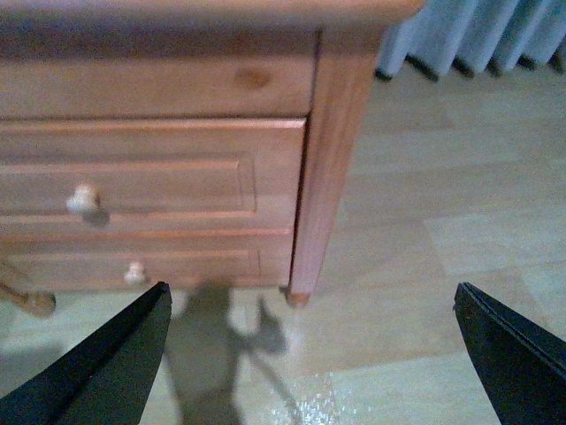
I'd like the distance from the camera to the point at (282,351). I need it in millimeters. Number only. 580
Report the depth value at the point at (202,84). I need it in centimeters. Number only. 21.8
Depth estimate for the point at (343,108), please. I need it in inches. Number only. 9.6
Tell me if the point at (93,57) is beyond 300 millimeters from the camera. nope
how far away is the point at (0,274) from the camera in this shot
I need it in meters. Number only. 0.445
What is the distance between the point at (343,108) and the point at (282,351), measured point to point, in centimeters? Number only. 45.1
